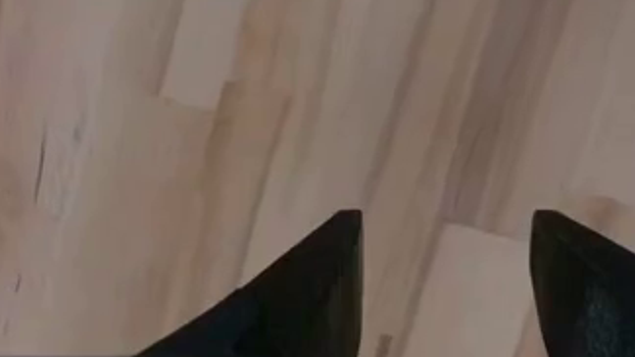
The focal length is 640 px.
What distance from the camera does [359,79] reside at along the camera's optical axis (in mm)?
243

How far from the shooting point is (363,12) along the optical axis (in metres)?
0.238

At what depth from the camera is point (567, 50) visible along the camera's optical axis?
0.756ft

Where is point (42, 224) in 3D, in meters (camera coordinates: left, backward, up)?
(0.108, -0.270, -0.018)

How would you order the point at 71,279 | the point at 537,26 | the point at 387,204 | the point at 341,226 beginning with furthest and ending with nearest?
the point at 71,279 > the point at 387,204 > the point at 537,26 > the point at 341,226

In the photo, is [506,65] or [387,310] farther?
[387,310]

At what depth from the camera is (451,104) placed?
24.0 cm

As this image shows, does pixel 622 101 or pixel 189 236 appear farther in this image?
pixel 189 236

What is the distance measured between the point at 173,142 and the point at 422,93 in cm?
9.9

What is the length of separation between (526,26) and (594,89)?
0.036m

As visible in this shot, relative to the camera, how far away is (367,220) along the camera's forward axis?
0.830 feet

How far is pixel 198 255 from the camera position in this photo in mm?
264

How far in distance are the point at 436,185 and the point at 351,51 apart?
61 millimetres

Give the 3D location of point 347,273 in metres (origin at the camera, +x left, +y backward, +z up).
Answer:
(-0.004, -0.085, -0.012)

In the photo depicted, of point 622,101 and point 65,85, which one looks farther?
point 65,85

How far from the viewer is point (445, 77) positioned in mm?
239

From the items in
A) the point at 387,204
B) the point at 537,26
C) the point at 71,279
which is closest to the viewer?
the point at 537,26

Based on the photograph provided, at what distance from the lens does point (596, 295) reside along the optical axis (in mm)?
77

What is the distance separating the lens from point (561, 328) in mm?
91

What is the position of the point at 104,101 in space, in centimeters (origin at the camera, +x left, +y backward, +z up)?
(8.1, -25.7, 3.1)

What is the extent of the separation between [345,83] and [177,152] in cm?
7.1

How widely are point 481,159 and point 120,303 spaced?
15.6 centimetres

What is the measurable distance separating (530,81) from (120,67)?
0.158 meters
